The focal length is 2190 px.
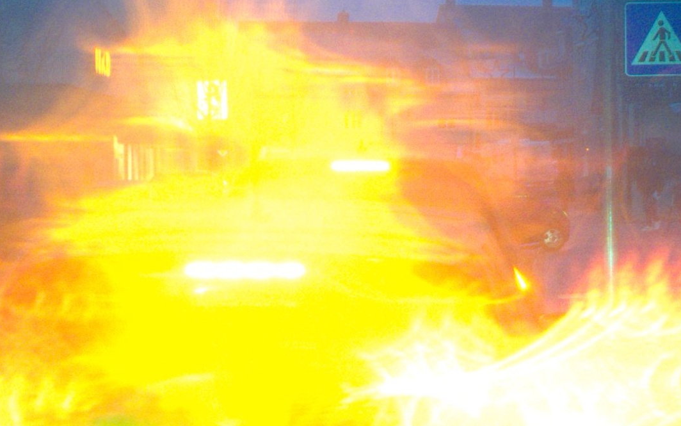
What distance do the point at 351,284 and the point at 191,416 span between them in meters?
0.60

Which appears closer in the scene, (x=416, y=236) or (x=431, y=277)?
(x=431, y=277)

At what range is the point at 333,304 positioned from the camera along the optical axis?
4755 mm

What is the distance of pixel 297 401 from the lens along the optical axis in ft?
14.5

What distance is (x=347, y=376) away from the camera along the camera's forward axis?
448 centimetres

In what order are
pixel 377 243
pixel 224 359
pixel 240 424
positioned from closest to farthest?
pixel 240 424 < pixel 224 359 < pixel 377 243

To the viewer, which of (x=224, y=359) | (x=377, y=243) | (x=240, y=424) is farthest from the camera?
(x=377, y=243)

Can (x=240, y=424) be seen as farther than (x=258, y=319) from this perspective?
No

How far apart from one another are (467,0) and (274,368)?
17.9 m

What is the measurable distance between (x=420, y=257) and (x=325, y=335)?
1.29ft

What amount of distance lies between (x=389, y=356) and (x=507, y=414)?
0.89ft

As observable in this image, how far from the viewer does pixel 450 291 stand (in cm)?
477

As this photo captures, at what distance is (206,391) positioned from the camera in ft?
14.8

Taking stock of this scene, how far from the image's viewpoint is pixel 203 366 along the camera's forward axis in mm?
4501

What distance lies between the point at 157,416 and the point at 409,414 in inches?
19.6

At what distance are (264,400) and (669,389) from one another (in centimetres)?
1116

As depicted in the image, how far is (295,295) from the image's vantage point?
4.70m

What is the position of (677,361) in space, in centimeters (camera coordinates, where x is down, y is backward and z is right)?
(118, -1747, 270)

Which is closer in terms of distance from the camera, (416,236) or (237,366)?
(237,366)

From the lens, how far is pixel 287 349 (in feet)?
15.2

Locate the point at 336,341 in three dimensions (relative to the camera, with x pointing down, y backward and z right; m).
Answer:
(0.27, -4.60, -0.01)

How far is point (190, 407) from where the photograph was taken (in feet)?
14.2

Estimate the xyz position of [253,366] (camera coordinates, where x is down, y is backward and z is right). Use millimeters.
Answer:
(319, -4606, -183)
